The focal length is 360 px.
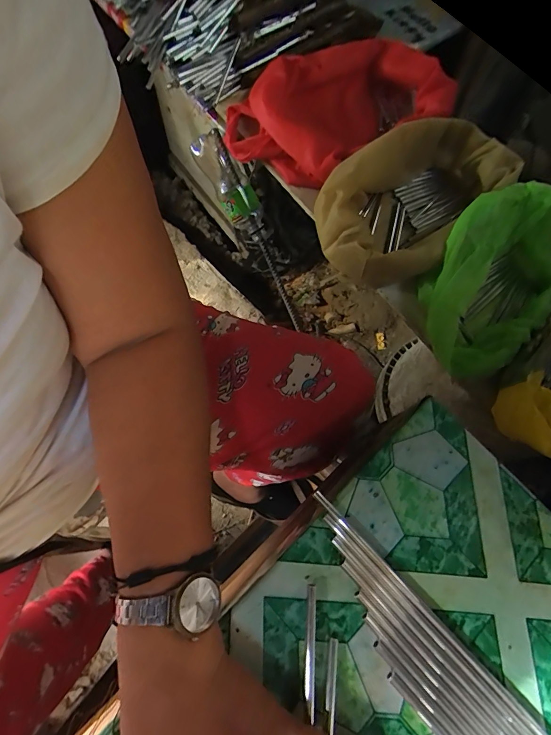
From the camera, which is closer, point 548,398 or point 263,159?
point 548,398

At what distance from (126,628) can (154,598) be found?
21 millimetres

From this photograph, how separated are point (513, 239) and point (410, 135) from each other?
194 millimetres

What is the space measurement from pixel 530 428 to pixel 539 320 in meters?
0.133

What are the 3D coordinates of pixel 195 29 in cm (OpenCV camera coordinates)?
(-12.6, -52.8, 56.2)

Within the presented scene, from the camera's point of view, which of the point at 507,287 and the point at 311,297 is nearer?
the point at 507,287

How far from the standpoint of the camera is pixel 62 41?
150 millimetres

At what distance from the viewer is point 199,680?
0.198m

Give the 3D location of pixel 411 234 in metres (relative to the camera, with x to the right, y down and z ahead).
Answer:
(0.191, -0.187, 0.505)

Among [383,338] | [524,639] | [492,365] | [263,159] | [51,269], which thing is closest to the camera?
[51,269]

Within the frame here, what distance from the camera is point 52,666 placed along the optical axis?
45.9cm

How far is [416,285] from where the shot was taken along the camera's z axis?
1.542 ft

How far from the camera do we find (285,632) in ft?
0.798

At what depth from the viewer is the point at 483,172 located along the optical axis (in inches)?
19.36

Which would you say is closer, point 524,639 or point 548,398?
point 524,639

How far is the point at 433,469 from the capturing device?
0.280m

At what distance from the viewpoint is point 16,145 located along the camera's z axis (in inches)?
6.15

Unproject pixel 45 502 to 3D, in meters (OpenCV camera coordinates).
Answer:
(-0.195, 0.115, 0.305)

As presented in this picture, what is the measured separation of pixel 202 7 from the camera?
1.815 ft

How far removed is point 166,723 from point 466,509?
23.3cm

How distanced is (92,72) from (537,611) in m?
0.418

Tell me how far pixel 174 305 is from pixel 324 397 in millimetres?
169

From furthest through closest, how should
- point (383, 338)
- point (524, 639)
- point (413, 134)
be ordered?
point (383, 338) → point (413, 134) → point (524, 639)
